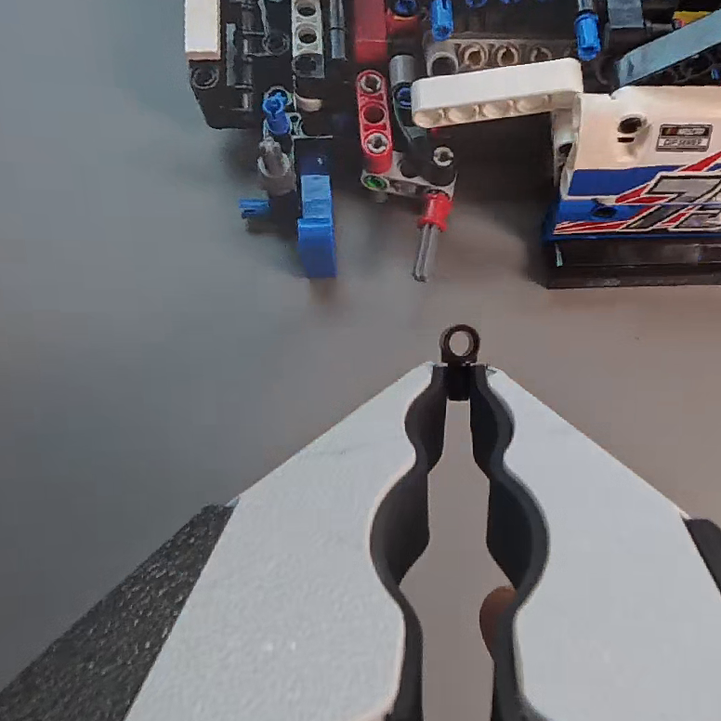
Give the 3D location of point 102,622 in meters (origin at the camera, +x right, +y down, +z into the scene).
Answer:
(-0.027, 0.028, 0.082)

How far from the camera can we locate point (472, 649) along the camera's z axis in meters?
0.173

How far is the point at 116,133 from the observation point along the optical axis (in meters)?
0.222

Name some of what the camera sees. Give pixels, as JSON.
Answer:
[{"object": "small black lego connector", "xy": [458, 347]}]

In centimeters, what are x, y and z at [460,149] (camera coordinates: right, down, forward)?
(2.8, -5.4, 20.2)

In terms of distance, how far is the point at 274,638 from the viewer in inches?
3.04

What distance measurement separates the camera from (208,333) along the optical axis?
202 mm

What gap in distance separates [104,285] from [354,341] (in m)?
0.065

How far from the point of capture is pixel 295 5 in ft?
0.681

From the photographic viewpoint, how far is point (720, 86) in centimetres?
16.6

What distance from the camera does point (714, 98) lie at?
16.4 centimetres

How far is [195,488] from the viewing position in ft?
0.621
